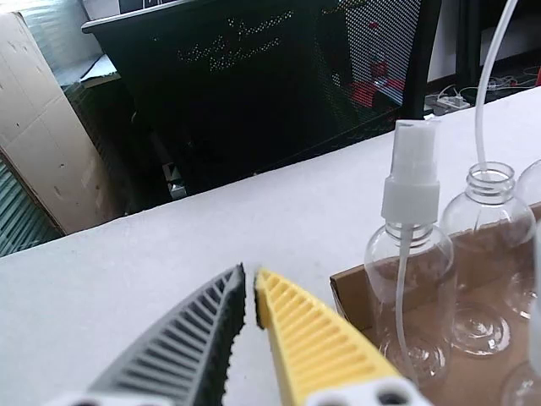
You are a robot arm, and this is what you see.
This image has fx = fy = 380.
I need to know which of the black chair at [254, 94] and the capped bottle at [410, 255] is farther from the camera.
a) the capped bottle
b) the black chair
b
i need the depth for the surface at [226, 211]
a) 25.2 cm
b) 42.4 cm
b
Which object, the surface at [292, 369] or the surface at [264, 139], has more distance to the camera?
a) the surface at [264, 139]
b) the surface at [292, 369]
a
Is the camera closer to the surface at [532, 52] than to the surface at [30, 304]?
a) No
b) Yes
a
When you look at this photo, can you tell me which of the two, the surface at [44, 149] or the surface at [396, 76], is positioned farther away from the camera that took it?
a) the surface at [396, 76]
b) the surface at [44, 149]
b
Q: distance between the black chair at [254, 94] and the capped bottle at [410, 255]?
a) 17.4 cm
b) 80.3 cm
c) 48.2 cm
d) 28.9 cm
c
